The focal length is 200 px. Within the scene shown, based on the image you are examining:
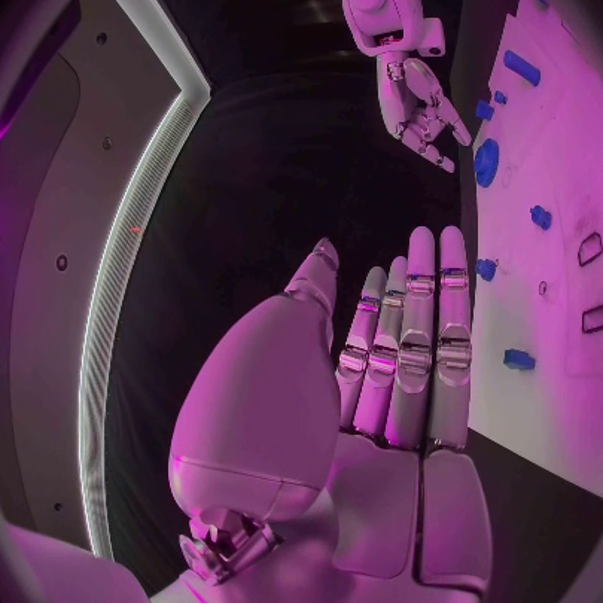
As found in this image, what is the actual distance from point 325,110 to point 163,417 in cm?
128.3

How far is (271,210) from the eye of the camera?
2.384ft

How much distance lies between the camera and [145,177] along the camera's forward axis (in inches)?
34.83

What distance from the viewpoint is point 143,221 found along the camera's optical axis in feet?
3.02

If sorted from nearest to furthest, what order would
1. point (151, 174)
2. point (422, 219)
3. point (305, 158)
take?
point (422, 219), point (305, 158), point (151, 174)

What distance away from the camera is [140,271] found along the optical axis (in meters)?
0.88

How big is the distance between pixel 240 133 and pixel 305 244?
2.100ft

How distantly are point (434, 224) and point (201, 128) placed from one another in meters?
1.28

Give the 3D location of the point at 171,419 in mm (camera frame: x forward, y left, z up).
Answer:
(690, 546, -383)

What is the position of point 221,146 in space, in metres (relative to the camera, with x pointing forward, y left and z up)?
(0.880, 0.412, 0.630)

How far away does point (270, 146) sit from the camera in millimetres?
790

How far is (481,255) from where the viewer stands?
21.5 centimetres

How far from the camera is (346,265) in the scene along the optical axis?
0.62 meters

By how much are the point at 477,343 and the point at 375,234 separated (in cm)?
46.6

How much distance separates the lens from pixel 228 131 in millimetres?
889

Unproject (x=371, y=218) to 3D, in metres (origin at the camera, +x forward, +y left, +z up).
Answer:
(0.626, -0.228, 0.223)

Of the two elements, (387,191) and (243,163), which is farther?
(243,163)

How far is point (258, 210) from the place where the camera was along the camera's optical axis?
2.434 feet

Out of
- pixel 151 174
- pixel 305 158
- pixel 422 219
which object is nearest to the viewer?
pixel 422 219

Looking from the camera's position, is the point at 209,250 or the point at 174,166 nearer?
the point at 209,250

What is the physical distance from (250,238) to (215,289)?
0.20 metres

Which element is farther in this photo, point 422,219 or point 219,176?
point 219,176

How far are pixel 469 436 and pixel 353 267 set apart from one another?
500 mm
